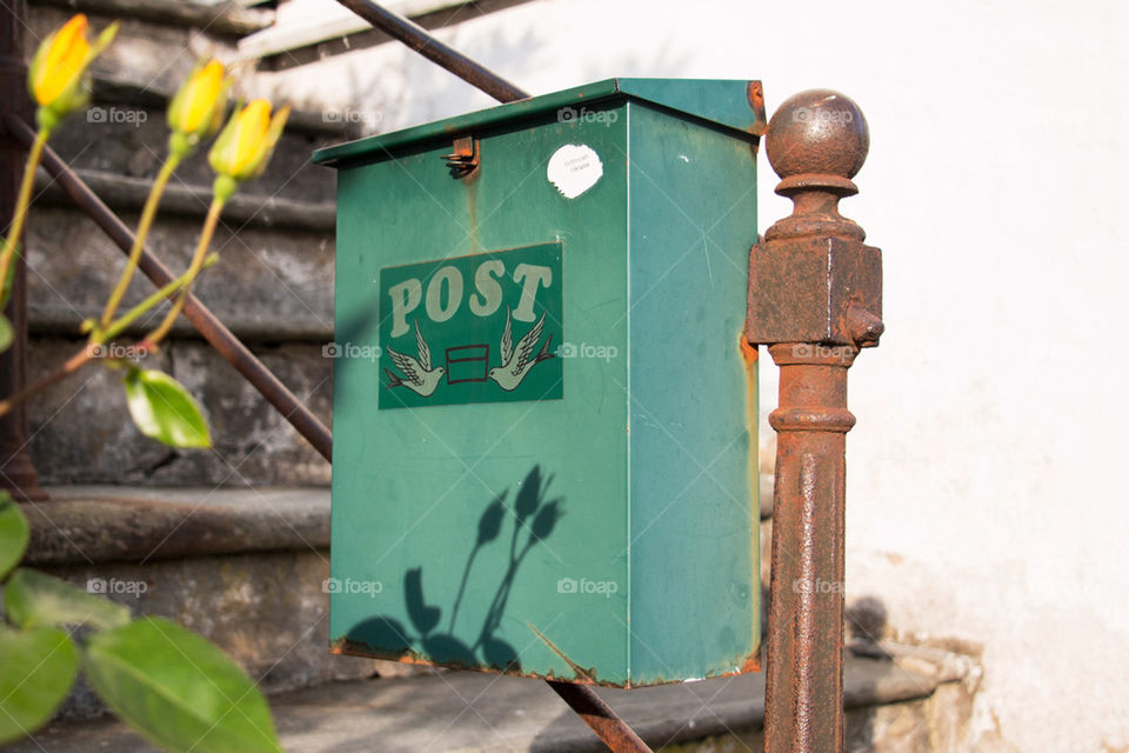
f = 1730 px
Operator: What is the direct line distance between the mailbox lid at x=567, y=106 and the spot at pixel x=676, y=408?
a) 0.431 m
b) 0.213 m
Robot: b
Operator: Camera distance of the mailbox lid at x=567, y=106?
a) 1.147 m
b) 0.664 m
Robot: a
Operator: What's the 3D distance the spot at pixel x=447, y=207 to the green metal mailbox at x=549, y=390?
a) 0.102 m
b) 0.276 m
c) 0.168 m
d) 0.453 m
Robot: c
